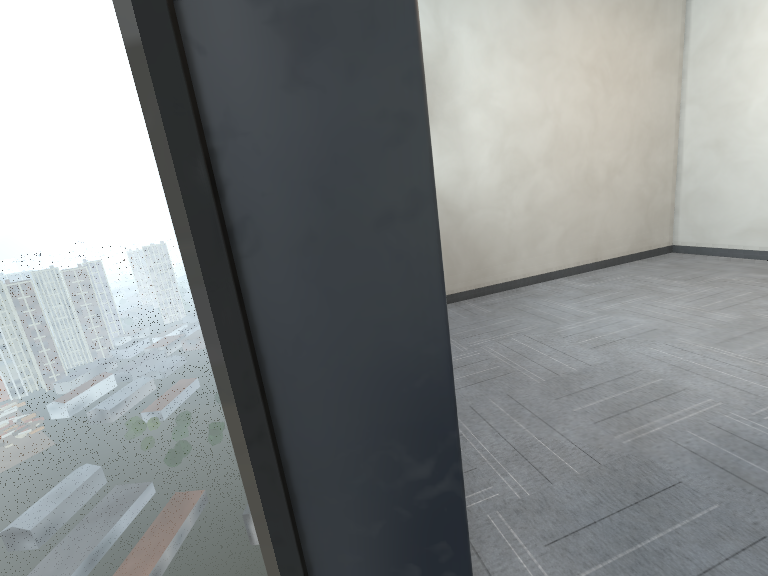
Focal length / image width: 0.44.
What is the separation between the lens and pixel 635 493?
3.354ft

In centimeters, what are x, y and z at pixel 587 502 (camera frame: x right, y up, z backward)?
(58.8, -62.0, -101.5)

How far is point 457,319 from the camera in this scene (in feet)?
8.645

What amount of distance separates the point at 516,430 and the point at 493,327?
109.8cm

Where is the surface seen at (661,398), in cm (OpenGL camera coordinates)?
(112.4, -44.8, -142.4)

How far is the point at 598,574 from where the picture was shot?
2.719ft

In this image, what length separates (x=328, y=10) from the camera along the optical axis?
0.572 feet

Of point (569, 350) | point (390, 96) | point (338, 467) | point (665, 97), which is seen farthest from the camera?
point (665, 97)

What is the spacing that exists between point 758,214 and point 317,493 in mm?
4369

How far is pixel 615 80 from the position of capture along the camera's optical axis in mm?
3145

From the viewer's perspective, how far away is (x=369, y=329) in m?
0.214

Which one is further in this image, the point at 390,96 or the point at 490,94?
the point at 490,94

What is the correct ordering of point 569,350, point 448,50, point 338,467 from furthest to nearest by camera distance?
1. point 448,50
2. point 569,350
3. point 338,467

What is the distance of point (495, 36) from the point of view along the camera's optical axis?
2739 millimetres

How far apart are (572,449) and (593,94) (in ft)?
10.437

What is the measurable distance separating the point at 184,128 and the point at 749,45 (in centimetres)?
452.5

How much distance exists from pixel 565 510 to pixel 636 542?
0.166m

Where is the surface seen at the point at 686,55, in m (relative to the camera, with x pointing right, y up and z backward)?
(2.837, 2.181, -3.296)

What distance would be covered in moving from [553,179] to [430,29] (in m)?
1.597

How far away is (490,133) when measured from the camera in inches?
113.22

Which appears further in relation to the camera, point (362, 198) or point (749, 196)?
point (749, 196)

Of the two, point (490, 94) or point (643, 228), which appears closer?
point (490, 94)

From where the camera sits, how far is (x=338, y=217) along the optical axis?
0.198 meters
